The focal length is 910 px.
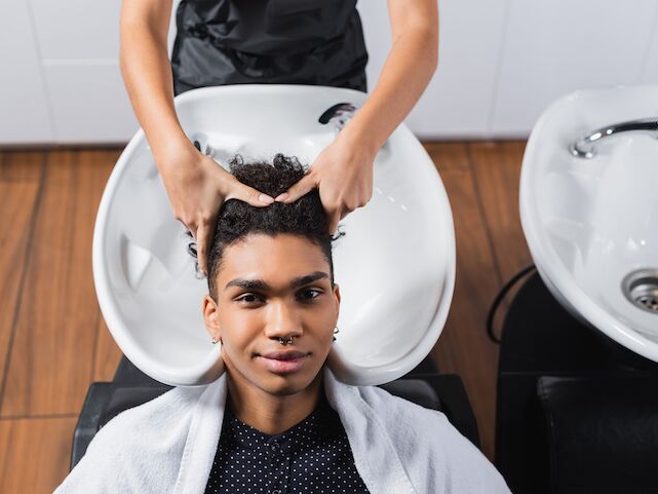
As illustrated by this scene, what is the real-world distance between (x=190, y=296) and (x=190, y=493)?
32 cm

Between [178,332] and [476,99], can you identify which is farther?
[476,99]

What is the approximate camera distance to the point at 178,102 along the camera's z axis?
1533mm

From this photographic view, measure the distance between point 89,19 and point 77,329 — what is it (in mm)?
753

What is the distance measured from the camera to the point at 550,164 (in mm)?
1510

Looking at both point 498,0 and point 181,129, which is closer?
point 181,129

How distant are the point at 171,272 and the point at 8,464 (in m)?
0.78

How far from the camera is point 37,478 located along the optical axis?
6.27ft

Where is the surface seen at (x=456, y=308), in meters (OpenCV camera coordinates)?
(0.32, 0.15, 2.26)

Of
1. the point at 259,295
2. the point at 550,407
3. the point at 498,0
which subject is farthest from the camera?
the point at 498,0

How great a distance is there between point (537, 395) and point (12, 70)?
162cm

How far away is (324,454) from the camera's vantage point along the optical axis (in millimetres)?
1286

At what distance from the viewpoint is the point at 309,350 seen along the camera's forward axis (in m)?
1.15

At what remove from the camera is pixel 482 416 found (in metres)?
2.05

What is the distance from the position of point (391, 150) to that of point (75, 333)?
3.39 ft

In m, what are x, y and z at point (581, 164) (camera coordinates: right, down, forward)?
(0.43, -0.14, 1.54)

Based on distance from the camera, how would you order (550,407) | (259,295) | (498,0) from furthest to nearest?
(498,0) → (550,407) → (259,295)

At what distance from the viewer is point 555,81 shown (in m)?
2.43

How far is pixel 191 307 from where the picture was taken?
4.64ft

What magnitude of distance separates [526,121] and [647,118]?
1.03 metres

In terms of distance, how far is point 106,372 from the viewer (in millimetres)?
2107

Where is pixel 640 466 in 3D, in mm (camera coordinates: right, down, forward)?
(459, 324, 1341)
